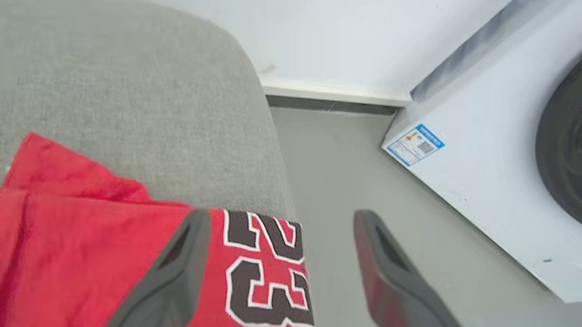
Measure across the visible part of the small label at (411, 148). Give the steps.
Real size ≈ 9.5 cm
Edge pixels: (397, 158), (432, 134)
Size in the image = √((432 − 397)² + (158 − 134)²) = 42 px
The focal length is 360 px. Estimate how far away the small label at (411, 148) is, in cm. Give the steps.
Depth = focal length × real size / size in the image = 360 × 9.5 / 42 = 81.4 cm
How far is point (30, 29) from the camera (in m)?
0.251
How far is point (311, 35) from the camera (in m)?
0.591
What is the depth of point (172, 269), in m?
0.084
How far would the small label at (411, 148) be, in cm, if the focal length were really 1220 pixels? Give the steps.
Depth = focal length × real size / size in the image = 1220 × 9.5 / 42 = 276.0 cm
